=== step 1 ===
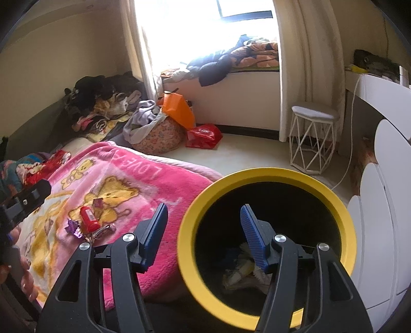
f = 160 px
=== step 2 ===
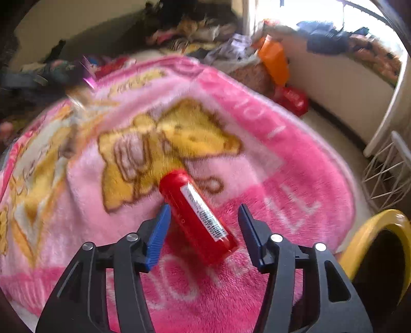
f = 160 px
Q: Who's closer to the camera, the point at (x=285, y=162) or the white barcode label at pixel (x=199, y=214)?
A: The white barcode label at pixel (x=199, y=214)
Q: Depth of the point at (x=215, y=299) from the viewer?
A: 97 millimetres
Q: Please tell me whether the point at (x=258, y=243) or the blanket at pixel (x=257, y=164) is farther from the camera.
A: The blanket at pixel (x=257, y=164)
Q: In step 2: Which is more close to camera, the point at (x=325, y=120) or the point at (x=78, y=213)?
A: The point at (x=78, y=213)
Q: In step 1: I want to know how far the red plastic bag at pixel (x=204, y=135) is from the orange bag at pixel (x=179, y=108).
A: 366 millimetres
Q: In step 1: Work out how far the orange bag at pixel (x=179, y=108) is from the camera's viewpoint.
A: 1432 millimetres
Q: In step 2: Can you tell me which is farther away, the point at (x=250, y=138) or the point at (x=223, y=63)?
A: The point at (x=223, y=63)
